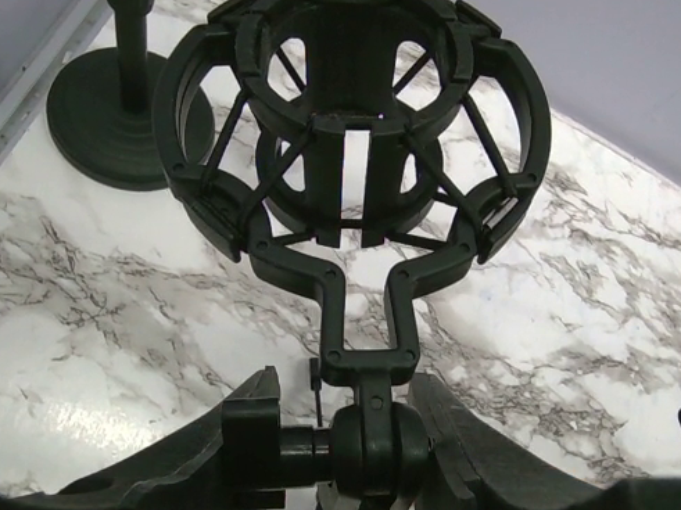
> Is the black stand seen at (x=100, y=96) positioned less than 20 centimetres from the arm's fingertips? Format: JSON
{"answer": false}
